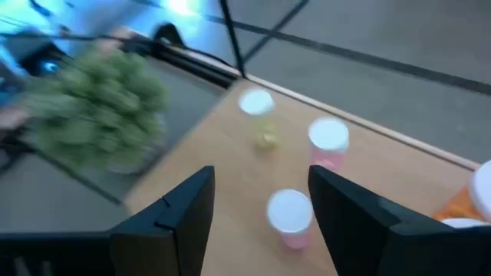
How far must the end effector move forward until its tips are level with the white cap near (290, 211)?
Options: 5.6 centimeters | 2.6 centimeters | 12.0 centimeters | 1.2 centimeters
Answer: 2.6 centimeters
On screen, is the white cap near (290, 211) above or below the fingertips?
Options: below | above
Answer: below
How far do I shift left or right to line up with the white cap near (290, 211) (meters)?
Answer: Right by 0.018 meters.
